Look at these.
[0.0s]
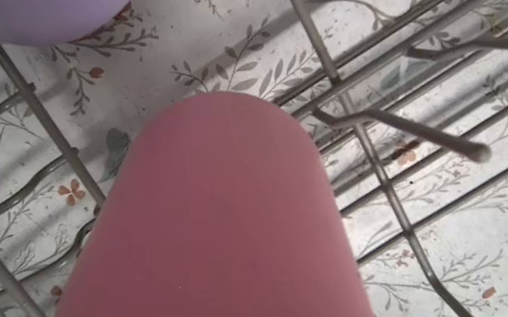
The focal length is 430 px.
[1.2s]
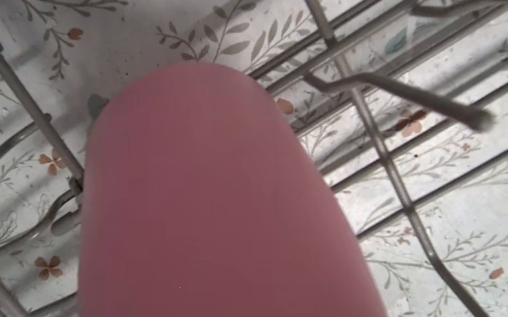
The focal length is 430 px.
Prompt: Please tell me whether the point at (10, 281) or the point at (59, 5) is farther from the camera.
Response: The point at (10, 281).

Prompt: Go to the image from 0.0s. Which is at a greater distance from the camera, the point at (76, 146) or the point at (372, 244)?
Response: The point at (372, 244).

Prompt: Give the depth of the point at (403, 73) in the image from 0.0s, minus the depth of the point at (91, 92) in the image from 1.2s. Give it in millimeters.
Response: 34 mm.

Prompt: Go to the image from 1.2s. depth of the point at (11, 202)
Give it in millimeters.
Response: Around 196 mm.

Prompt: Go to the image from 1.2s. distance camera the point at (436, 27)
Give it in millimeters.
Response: Around 199 mm.

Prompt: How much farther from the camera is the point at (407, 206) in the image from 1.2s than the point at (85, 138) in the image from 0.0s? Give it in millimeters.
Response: 30 mm.

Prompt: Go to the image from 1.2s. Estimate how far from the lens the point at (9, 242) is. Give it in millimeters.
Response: Around 200 mm.

